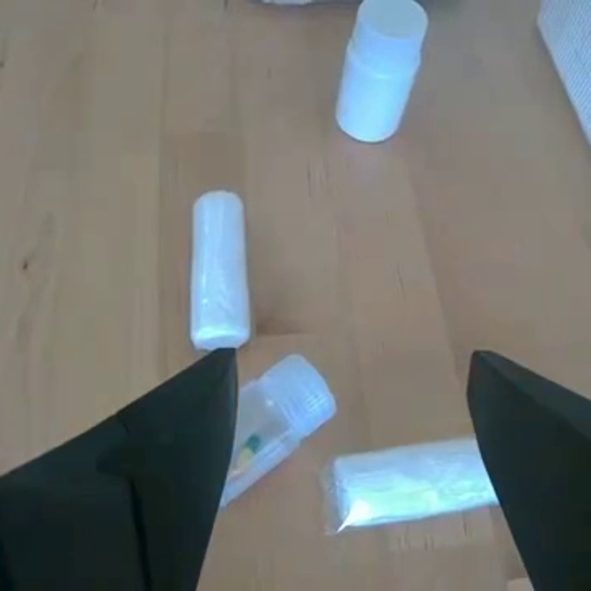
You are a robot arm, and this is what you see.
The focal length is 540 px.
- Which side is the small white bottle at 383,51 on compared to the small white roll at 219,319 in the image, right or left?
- Right.
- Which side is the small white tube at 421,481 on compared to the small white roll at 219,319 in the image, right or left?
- Right.
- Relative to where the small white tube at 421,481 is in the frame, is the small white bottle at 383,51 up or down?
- Up.
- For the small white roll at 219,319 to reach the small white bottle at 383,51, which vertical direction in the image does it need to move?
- Up.
